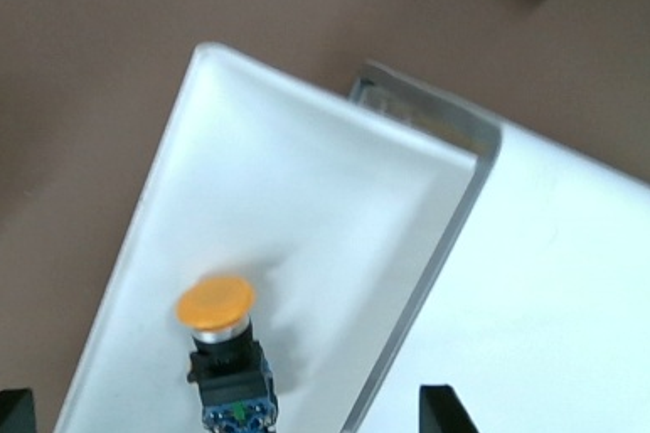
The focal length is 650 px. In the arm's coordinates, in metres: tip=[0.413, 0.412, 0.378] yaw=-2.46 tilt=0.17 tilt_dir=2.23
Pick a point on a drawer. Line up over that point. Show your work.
Drawer: pixel (137, 258)
Where the gripper would land: (245, 186)
Error right in the image ≈ -0.056 m
Error up in the image ≈ -0.038 m
Image right, in the arm's axes = (cos(yaw), sin(yaw)) = (cos(-2.46), sin(-2.46)) = (-0.777, -0.630)
Image up, in the arm's axes = (-sin(yaw), cos(yaw)) = (0.630, -0.777)
Move = error right × image right + error up × image up = -0.056 × (-0.777, -0.630) + (-0.038) × (0.630, -0.777) = (0.020, 0.065) m
New position = tip + move = (0.413, 0.412) + (0.020, 0.065) = (0.433, 0.477) m
Distance to move = √(0.020² + 0.065²) = 0.068 m
Already lined up (within 0.02 m)? 0.068 ≥ 0.02, so no
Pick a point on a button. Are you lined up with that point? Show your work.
Button: pixel (226, 356)
Where the gripper would land: (245, 186)
Error right in the image ≈ -0.011 m
Error up in the image ≈ -0.075 m
Image right, in the arm's axes = (cos(yaw), sin(yaw)) = (cos(-2.46), sin(-2.46)) = (-0.777, -0.630)
Image up, in the arm's axes = (-sin(yaw), cos(yaw)) = (0.630, -0.777)
Move = error right × image right + error up × image up = -0.011 × (-0.777, -0.630) + (-0.075) × (0.630, -0.777) = (-0.039, 0.065) m
New position = tip + move = (0.413, 0.412) + (-0.039, 0.065) = (0.374, 0.477) m
Distance to move = √((-0.039)² + 0.065²) = 0.076 m
Lined up (within 0.02 m)? 0.076 ≥ 0.02, so no
